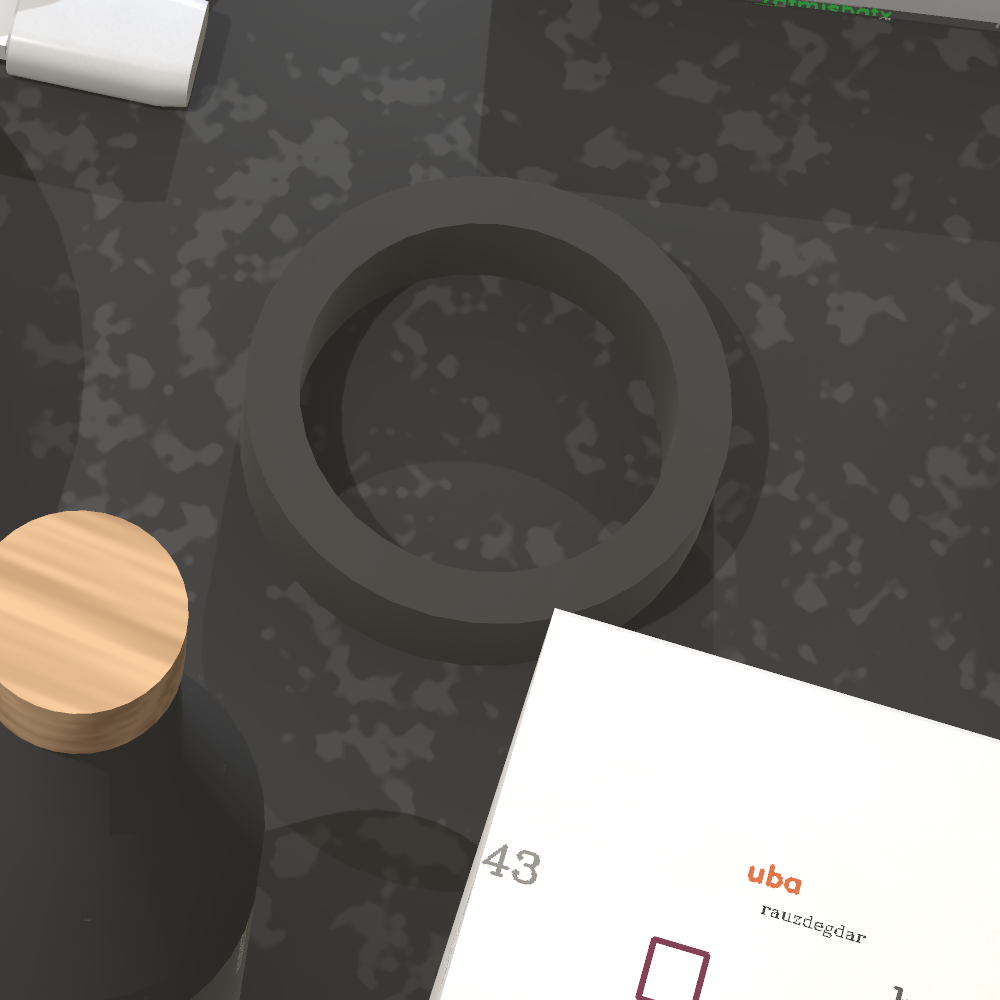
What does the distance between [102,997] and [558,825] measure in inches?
6.82

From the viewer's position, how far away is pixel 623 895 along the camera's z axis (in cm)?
47.1

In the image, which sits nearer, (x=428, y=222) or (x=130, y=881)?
(x=130, y=881)

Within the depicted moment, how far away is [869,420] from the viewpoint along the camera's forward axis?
83.2 cm

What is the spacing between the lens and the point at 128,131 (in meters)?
0.840

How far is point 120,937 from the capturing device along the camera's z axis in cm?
61.7

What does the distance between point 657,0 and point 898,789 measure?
0.411m

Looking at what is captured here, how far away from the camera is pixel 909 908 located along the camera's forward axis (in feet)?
1.555

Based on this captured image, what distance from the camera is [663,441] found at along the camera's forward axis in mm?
822

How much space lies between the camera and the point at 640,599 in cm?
80.2

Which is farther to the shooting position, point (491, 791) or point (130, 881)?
point (491, 791)

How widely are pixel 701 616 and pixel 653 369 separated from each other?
0.171ft

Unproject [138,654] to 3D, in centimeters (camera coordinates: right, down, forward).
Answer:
(-5.0, 2.1, 55.1)

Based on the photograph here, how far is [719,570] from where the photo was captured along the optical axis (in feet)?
2.677

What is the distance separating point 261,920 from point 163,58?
0.182 meters

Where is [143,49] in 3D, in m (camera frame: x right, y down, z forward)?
(-0.074, -0.093, 0.831)

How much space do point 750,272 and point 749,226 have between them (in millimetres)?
11

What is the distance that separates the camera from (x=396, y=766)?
0.793 meters

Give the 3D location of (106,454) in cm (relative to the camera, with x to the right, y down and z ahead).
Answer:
(-8.0, -0.9, 81.2)

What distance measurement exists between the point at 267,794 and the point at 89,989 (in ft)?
0.541
